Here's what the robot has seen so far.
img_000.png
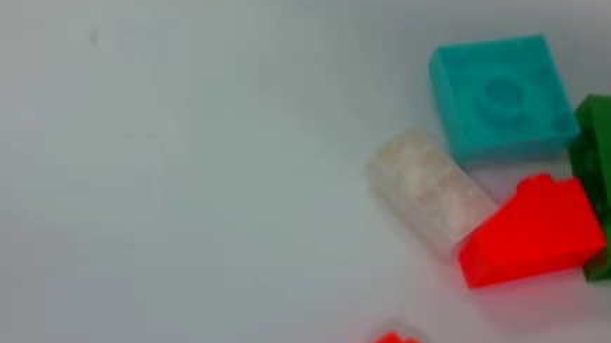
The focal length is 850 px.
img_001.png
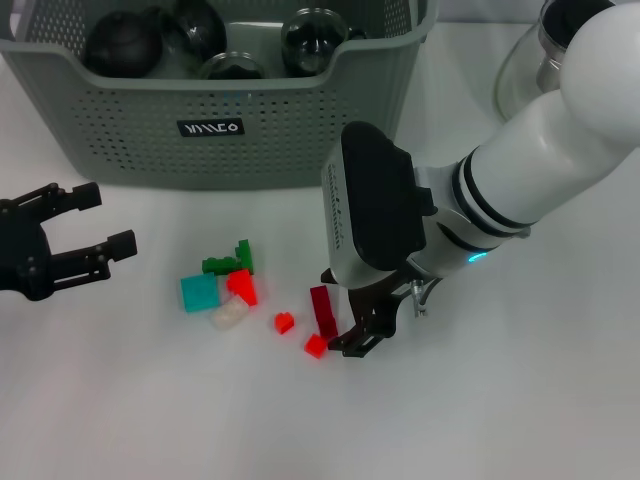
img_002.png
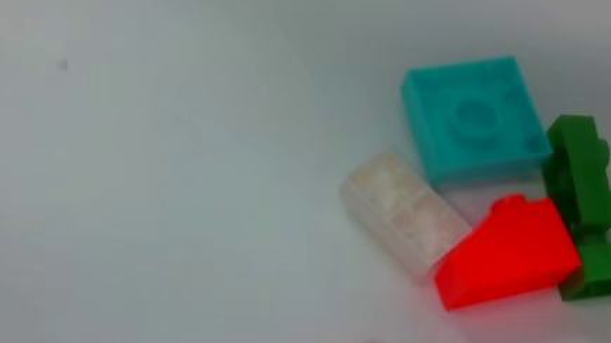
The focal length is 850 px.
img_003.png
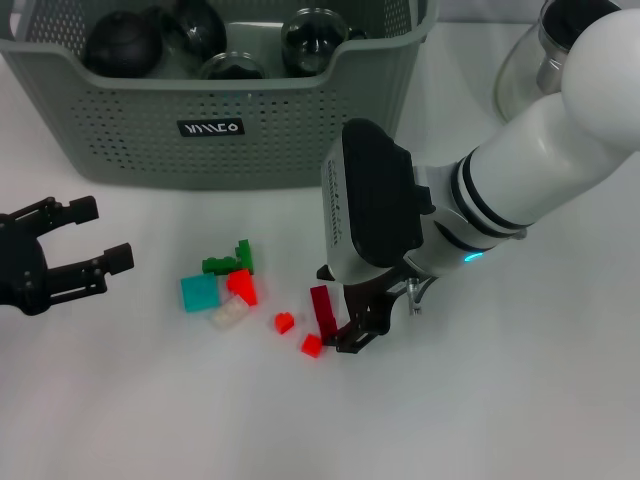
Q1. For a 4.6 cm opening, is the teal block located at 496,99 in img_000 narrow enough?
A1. yes

